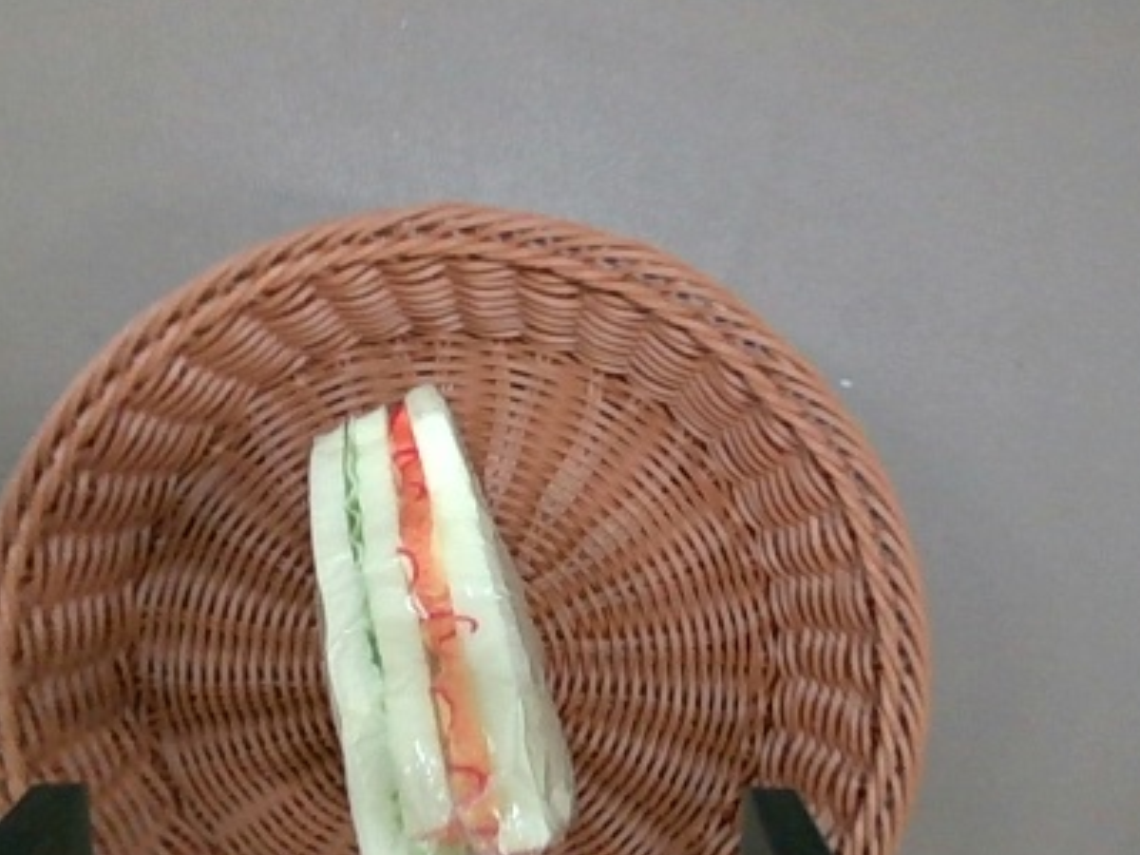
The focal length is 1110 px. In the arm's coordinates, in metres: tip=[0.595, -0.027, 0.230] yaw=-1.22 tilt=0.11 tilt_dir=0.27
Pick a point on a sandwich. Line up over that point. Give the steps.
Sandwich: at (431, 651)
Where the gripper would land: (453, 619)
Offset right in the picture ≈ -0.005 m
Offset up in the picture ≈ -0.008 m
Picture right, in the arm's axes = (cos(yaw), sin(yaw)) = (cos(-1.22), sin(-1.22)) = (0.344, -0.939)
Picture up, in the arm's axes = (-sin(yaw), cos(yaw)) = (0.939, 0.344)
Move = offset right × picture right + offset up × picture up = -0.005 × (0.344, -0.939) + (-0.008) × (0.939, 0.344) = (-0.009, 0.002) m
New position = tip + move = (0.595, -0.027) + (-0.009, 0.002) = (0.586, -0.025) m
Length of the move = √((-0.009)² + 0.002²) = 0.009 m
Lined up to begin with (within 0.02 m)? 0.009 < 0.02, so yes
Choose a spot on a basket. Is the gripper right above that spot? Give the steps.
Basket: at (728, 522)
Where the gripper would land: (453, 619)
Offset right in the picture ≈ 0.090 m
Offset up in the picture ≈ 0.014 m
Picture right, in the arm's axes = (cos(yaw), sin(yaw)) = (cos(-1.22), sin(-1.22)) = (0.344, -0.939)
Picture up, in the arm's axes = (-sin(yaw), cos(yaw)) = (0.939, 0.344)
Move = offset right × picture right + offset up × picture up = 0.090 × (0.344, -0.939) + 0.014 × (0.939, 0.344) = (0.044, -0.080) m
New position = tip + move = (0.595, -0.027) + (0.044, -0.080) = (0.639, -0.107) m
Length of the move = √(0.044² + (-0.080)²) = 0.091 m
Lined up (within 0.02 m)? 0.091 ≥ 0.02, so no
